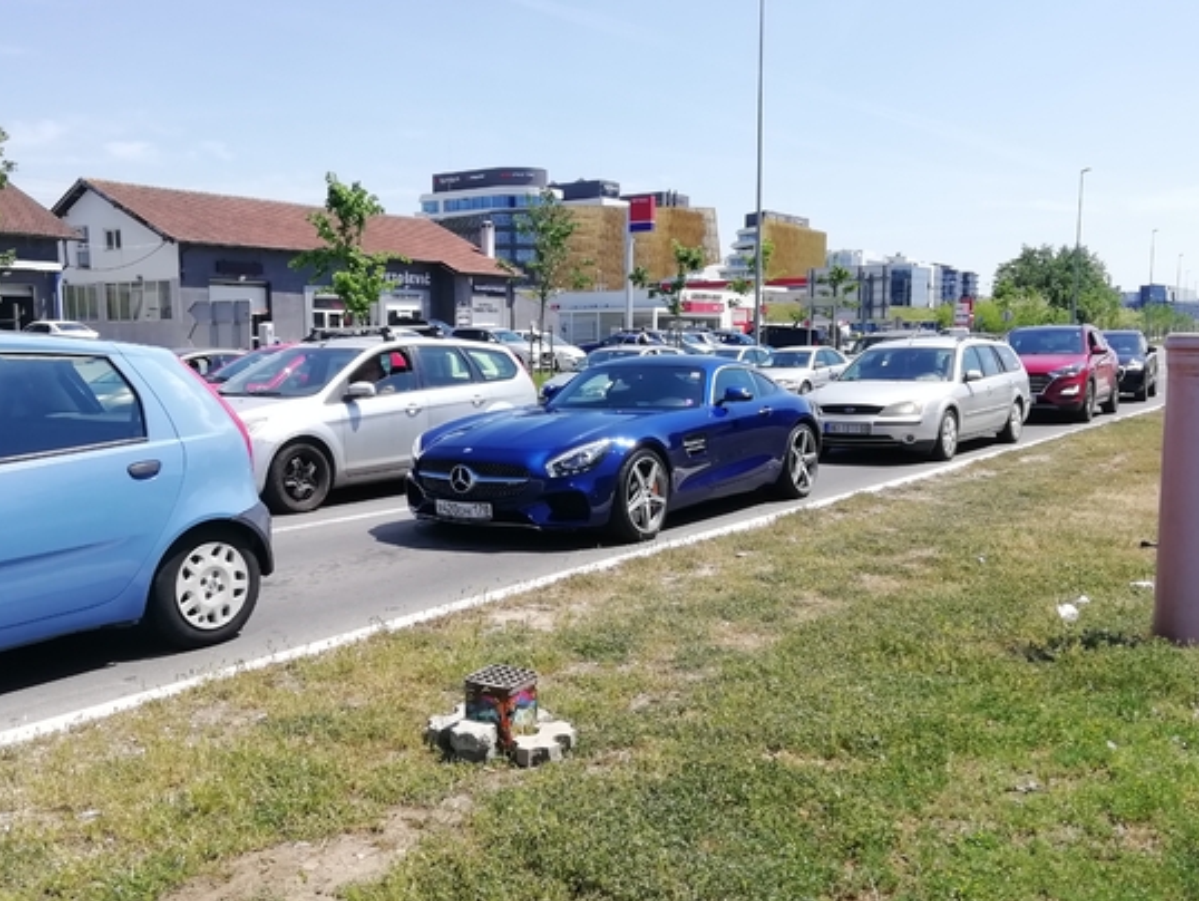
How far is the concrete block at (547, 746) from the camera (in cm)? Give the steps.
Edges: (511, 751), (575, 735)
Actual span ≈ 24.0 cm
Span in pixels = √((575 - 511)² + (751 - 735)²) = 66 px
Focal length ≈ 1200 px
Depth = focal length · actual span / span in pixels = 1200 · 24.0 / 66 = 436.4 cm
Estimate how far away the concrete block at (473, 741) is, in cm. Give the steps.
Edges: (448, 739), (496, 739)
Actual span ≈ 17.4 cm
Span in pixels = 496 - 448 = 48 px
Depth = focal length · actual span / span in pixels = 1200 · 17.4 / 48 = 435.0 cm
